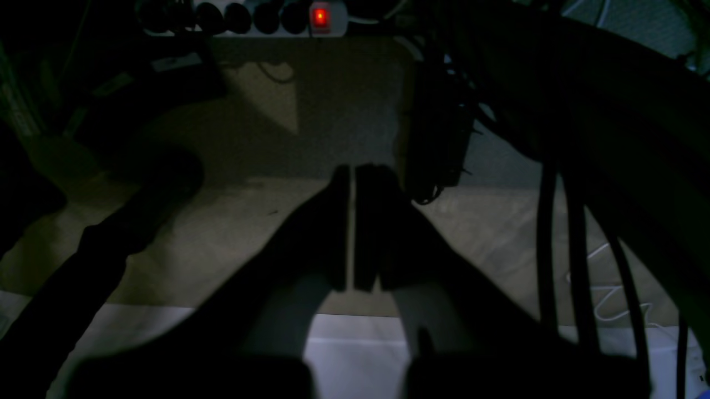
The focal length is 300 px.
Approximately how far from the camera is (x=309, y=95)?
1.070 ft

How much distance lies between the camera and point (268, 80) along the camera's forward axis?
0.318 metres

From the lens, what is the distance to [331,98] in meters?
0.328

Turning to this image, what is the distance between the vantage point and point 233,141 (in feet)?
1.183
